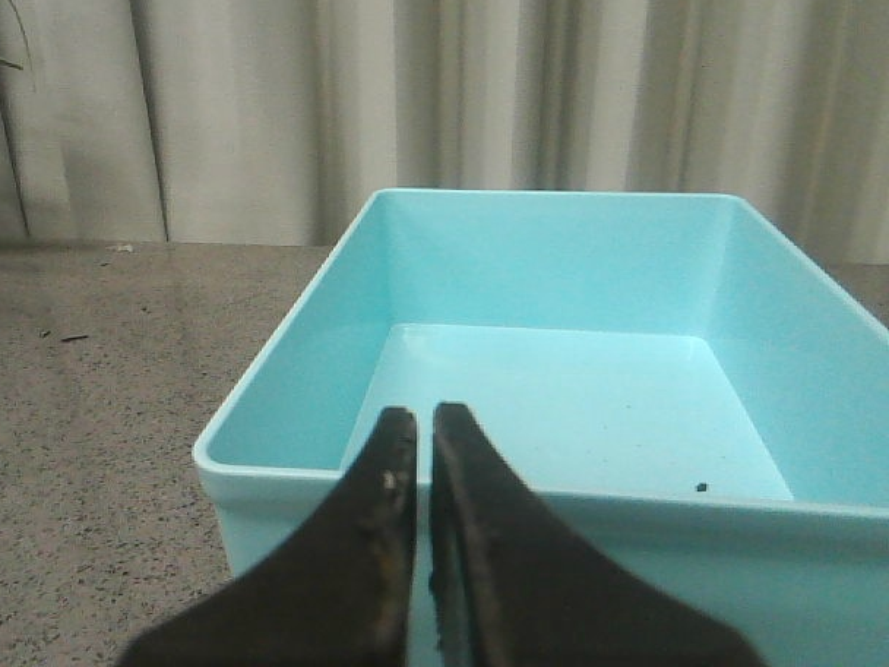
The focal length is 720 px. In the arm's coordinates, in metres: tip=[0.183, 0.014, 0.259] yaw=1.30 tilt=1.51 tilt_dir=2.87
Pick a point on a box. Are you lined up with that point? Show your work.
Box: pixel (647, 348)
Going straight down, the gripper lands: below the image
Error right in the image: about 0.163 m
Error up in the image: about 0.325 m
Image right, in the arm's axes = (cos(yaw), sin(yaw)) = (cos(1.30), sin(1.30)) = (0.267, 0.964)
Image up, in the arm's axes = (-sin(yaw), cos(yaw)) = (-0.964, 0.267)
Move = error right * image right + error up * image up = 0.163 * (0.267, 0.964) + 0.325 * (-0.964, 0.267) = (-0.270, 0.244) m
Goal = tip + move = (0.183, 0.014) + (-0.270, 0.244) = (-0.087, 0.258) m
Length of the move = sqrt((-0.270)^2 + 0.244^2) = 0.364 m
Lined up (within 0.02 m)? 0.364 >= 0.02, so no
